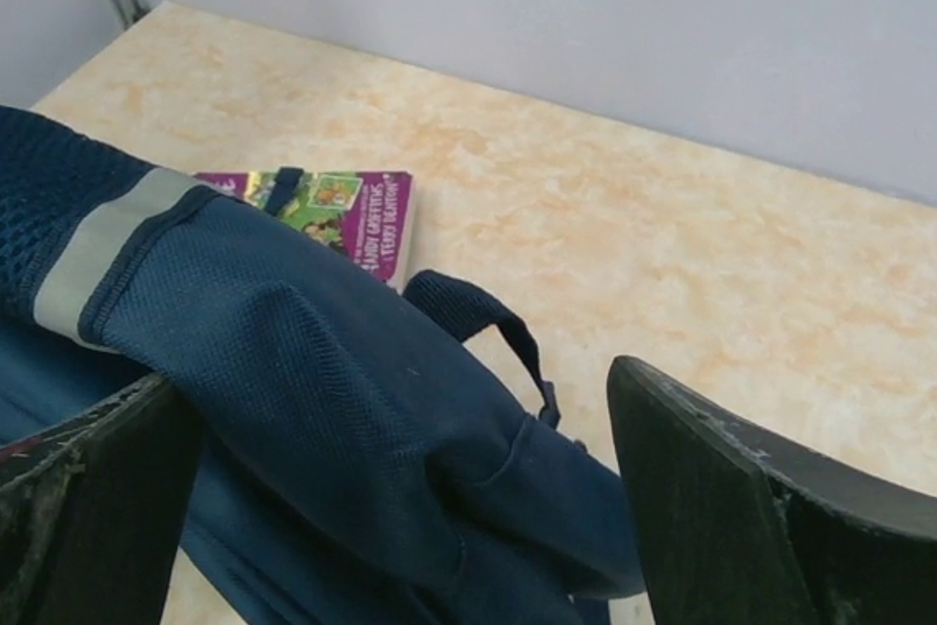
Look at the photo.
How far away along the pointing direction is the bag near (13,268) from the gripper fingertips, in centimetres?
1.1 centimetres

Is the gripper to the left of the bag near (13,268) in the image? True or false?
false

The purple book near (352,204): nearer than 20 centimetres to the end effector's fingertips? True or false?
false

